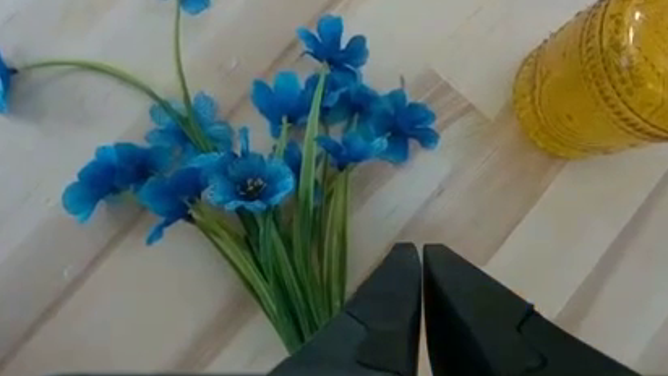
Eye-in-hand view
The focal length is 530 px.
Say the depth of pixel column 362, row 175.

~25.4 cm

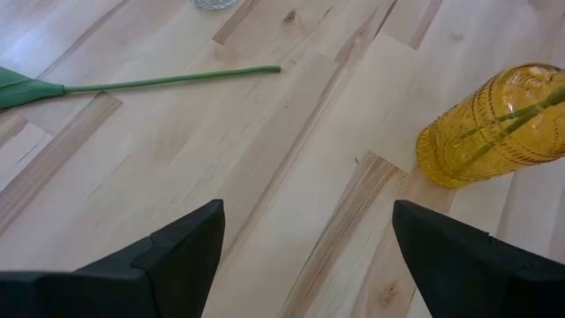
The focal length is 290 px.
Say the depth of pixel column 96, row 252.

~20.3 cm

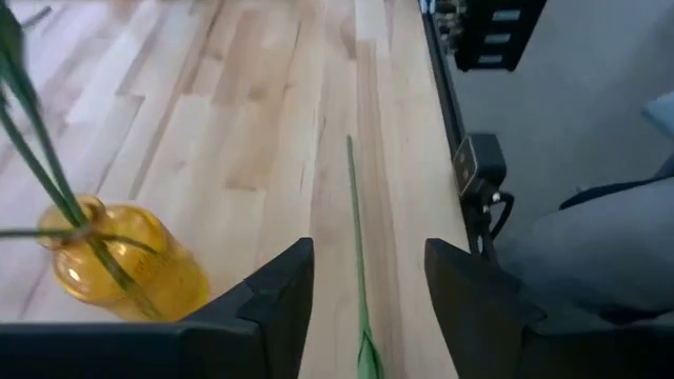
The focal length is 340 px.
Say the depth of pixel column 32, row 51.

~48.8 cm

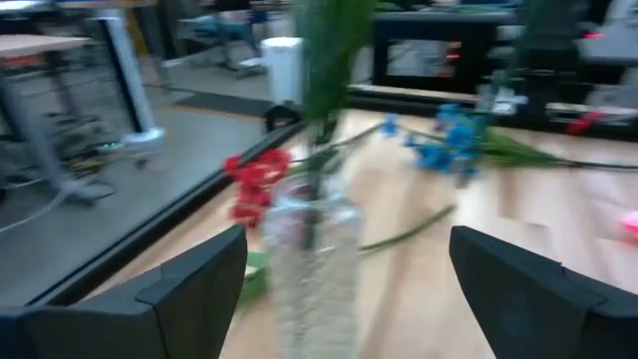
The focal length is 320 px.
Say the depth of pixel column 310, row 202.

~15.2 cm

